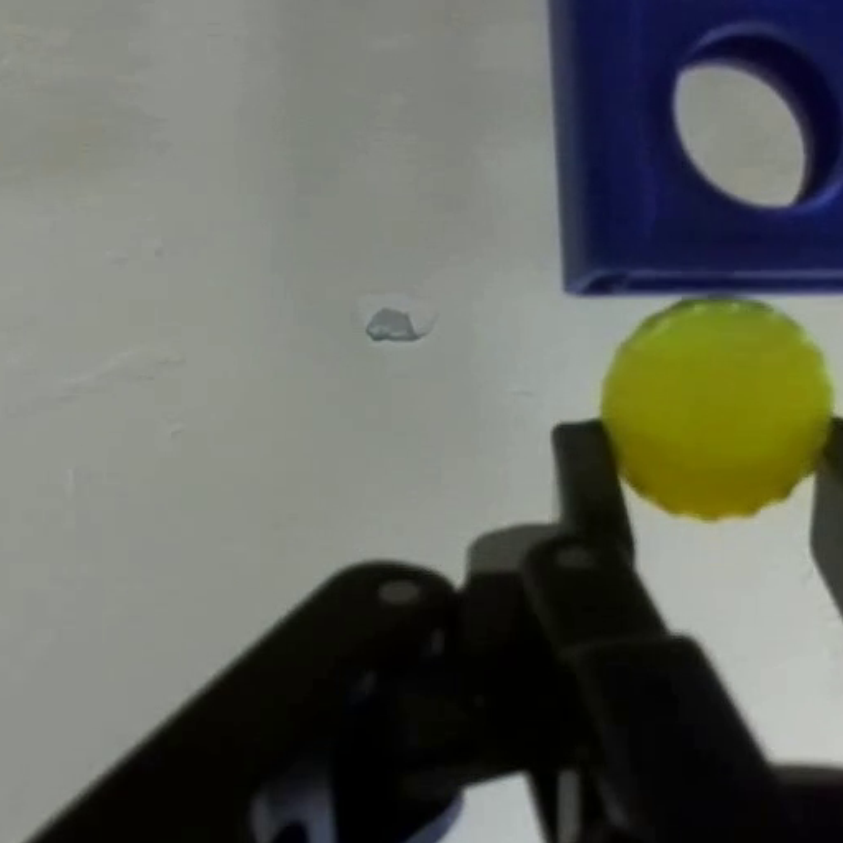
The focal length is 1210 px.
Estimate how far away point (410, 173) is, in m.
0.315
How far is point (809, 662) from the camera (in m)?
0.326
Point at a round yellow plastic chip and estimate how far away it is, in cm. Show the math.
Pixel: (713, 391)
Edges: (601, 409), (832, 409)
Size in the image = 832 - 601 = 231 px
Physical size ≈ 3.1 cm
Depth = focal length * physical size / size in the image = 1210 * 3.1 / 231 = 16.2 cm
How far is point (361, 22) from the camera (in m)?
0.317
